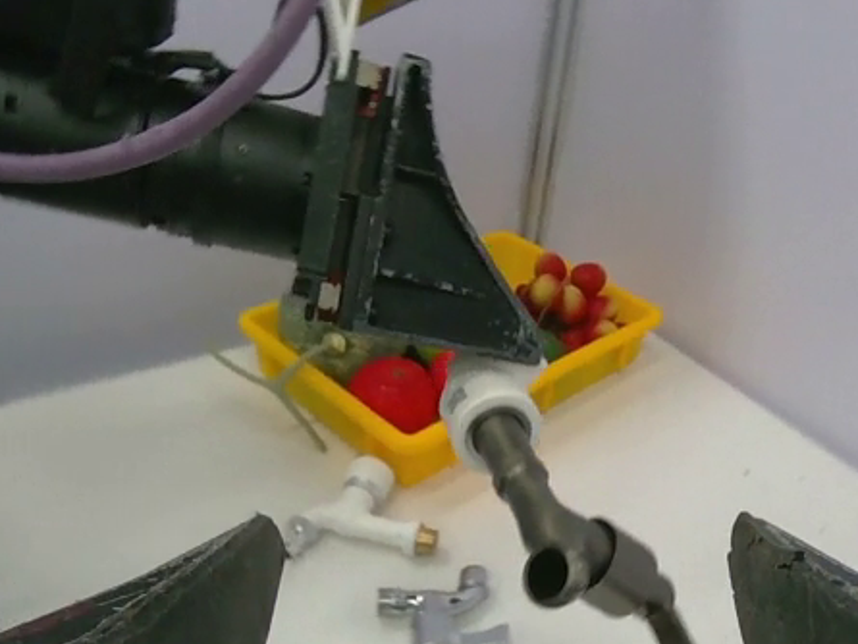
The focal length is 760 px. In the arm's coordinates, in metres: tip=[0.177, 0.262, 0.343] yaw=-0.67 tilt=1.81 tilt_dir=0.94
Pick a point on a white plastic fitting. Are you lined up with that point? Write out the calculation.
White plastic fitting: pixel (351, 517)
Where the gripper would land if it went straight down: below the picture
Gap right in the picture ≈ -0.074 m
Gap up in the picture ≈ 0.318 m
Picture right, in the arm's axes = (cos(yaw), sin(yaw)) = (cos(-0.67), sin(-0.67)) = (0.784, -0.621)
Picture up, in the arm's axes = (-sin(yaw), cos(yaw)) = (0.621, 0.784)
Move = gap right × picture right + gap up × picture up = -0.074 × (0.784, -0.621) + 0.318 × (0.621, 0.784) = (0.139, 0.295) m
New position = tip + move = (0.177, 0.262) + (0.139, 0.295) = (0.316, 0.557) m
Length of the move = √(0.139² + 0.295²) = 0.326 m
Lined up (within 0.02 m)? 0.326 ≥ 0.02, so no
